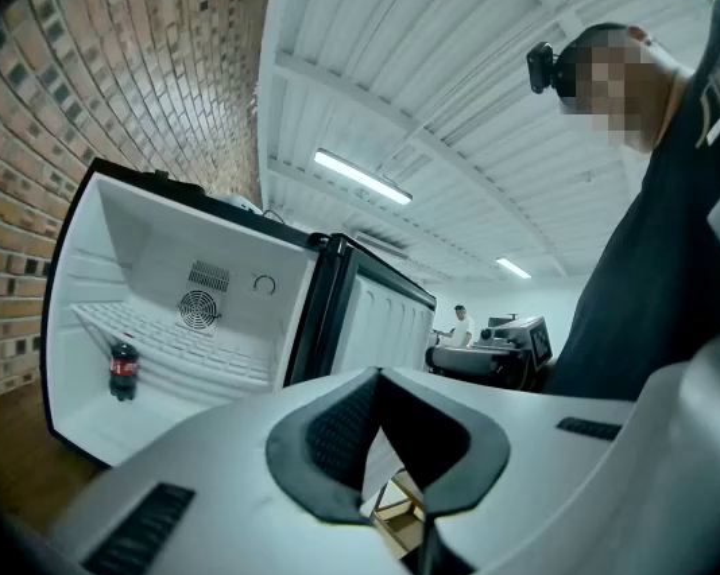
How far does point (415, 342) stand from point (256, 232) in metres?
0.432

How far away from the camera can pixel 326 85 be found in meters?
1.233

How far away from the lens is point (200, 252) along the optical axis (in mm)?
386

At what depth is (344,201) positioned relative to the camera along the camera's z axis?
3.274m

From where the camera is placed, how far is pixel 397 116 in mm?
1490

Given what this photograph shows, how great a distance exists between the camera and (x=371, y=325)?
0.328 m

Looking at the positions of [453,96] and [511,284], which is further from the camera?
[511,284]

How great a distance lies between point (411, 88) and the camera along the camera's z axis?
1.221 metres

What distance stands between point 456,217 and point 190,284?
3.566m

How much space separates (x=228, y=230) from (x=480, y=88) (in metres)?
2.039

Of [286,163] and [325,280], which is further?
[286,163]

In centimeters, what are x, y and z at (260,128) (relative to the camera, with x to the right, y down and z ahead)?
(-105.1, -158.7, 159.7)

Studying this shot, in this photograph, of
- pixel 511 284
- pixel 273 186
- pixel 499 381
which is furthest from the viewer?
pixel 511 284

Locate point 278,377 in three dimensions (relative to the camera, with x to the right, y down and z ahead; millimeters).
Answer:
(-114, 127, 268)

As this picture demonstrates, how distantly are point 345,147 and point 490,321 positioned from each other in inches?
202.67

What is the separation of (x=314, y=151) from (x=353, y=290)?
2902 millimetres

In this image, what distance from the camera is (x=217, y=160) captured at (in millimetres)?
1195

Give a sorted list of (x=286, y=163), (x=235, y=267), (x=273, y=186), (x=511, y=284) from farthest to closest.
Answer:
(x=511, y=284) → (x=273, y=186) → (x=286, y=163) → (x=235, y=267)

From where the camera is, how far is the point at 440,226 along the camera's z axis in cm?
360.0

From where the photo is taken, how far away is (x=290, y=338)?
268mm

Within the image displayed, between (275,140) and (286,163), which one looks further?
(286,163)

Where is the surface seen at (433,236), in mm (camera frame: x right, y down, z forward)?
(1560, -1075, 4031)

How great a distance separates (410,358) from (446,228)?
3.669m
